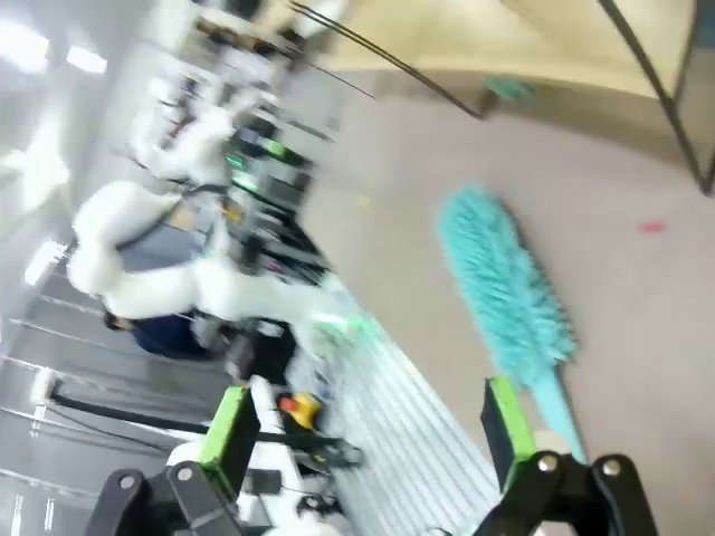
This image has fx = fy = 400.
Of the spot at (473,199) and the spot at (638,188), the spot at (473,199) is higher.
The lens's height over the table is 17.0 inches.
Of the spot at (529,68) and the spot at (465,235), the spot at (529,68) is higher.
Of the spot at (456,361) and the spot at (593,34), the spot at (593,34) is higher.
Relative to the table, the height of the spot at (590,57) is 6.3 inches.
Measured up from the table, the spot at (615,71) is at 6.3 inches.
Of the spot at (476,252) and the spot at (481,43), the spot at (481,43) is higher.
